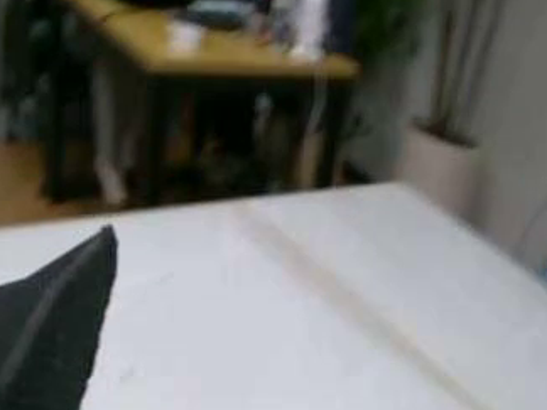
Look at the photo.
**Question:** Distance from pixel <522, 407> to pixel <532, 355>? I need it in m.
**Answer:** About 0.10 metres, straight-line.

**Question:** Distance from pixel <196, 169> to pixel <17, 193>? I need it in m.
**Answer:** About 0.81 metres, straight-line.

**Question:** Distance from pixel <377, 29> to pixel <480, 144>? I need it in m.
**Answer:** About 0.67 metres, straight-line.

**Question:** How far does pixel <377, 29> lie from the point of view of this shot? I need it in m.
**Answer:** It's 2.78 metres away.

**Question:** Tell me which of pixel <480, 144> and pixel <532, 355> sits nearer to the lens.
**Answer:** Pixel <532, 355> is nearer the lens.

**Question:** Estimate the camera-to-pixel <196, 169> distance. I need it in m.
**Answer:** Estimated at 2.70 metres.

